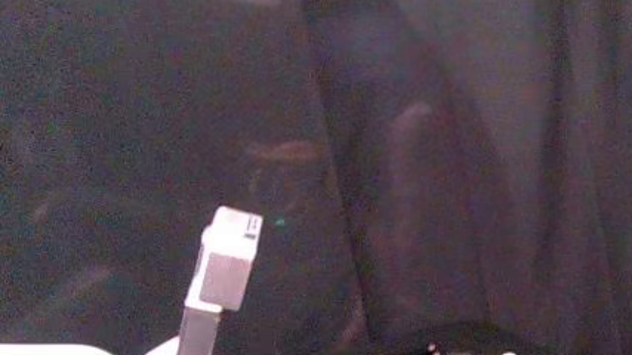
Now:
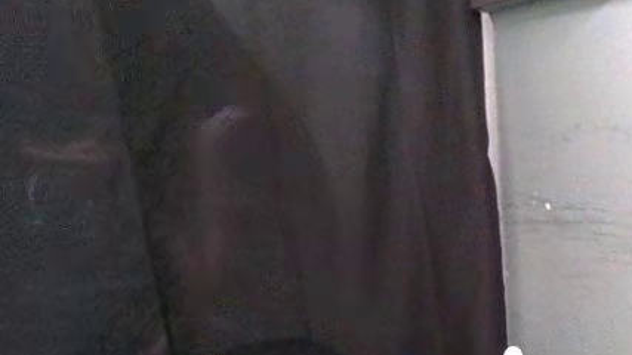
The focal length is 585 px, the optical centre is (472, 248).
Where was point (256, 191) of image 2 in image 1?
[439, 181]
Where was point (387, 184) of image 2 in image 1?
[560, 168]
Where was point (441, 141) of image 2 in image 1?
[615, 122]
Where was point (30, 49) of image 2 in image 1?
[254, 66]
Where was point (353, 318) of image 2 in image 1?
[528, 301]
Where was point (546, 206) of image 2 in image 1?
out of view
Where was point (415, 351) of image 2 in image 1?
[589, 333]
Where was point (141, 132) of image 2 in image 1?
[340, 131]
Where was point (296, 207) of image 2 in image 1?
[475, 195]
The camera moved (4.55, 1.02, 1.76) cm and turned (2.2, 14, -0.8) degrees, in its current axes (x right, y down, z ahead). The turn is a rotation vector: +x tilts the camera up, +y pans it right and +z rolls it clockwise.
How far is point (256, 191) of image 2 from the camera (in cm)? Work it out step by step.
Same point in image 1: (439, 181)
Lens distortion: small
Without the rotation = (439, 181) rotated by (-2.2, -14, 0.8) degrees = (292, 200)
Disparity in x = 292 - 256 = 36 px
Pixels from centre = 292 - 472 = -180 px
Depth = (focal length * move right - pixels from centre * move ahead) / disparity = (585 * 4.55 - (-180) * 1.76) / 36 = (2661.75 - (-316.8)) / 36 = 2978.55 / 36 = 82.7 cm
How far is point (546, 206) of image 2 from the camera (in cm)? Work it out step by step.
Same point in image 1: out of view, so can't triangulate
Estimated depth ≈ 87.9 cm
